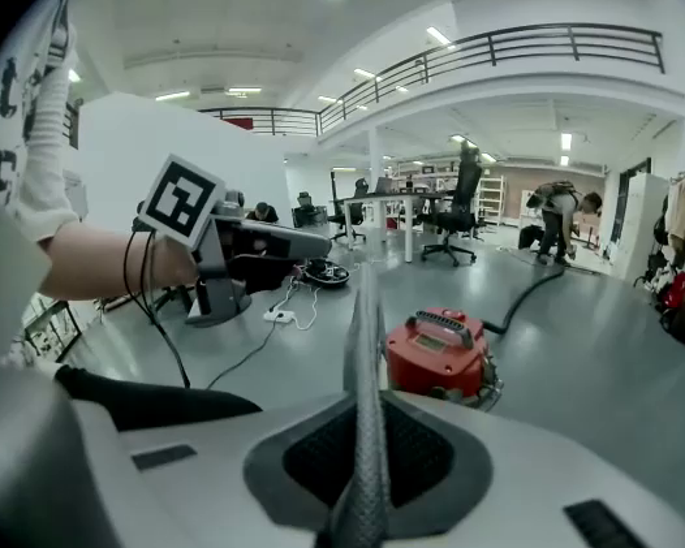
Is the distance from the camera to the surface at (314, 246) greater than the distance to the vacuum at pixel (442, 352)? No.
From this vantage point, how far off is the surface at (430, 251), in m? 2.141 metres.
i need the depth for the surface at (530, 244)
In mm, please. 2738 millimetres.
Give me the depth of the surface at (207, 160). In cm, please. 288.5 centimetres.
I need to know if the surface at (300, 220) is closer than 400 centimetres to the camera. No.
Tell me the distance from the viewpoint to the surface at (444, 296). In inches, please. 52.6 inches.
